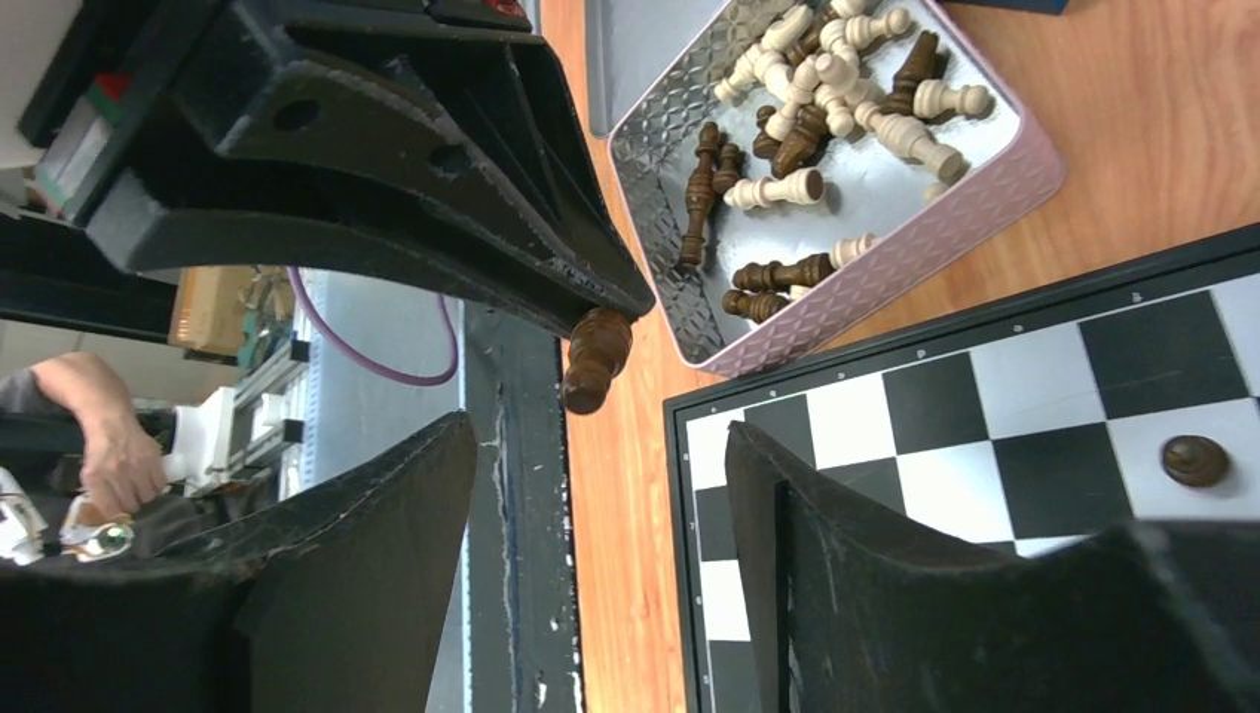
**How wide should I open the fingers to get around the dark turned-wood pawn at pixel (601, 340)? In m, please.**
0.014 metres

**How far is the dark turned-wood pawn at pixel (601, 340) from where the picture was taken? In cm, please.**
16.9 centimetres.

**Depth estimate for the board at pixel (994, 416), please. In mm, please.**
About 233 millimetres.

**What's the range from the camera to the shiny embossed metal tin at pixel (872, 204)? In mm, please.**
I'd say 304 millimetres.

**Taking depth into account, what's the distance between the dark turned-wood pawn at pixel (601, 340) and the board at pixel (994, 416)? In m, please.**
That's roughly 0.158 metres.

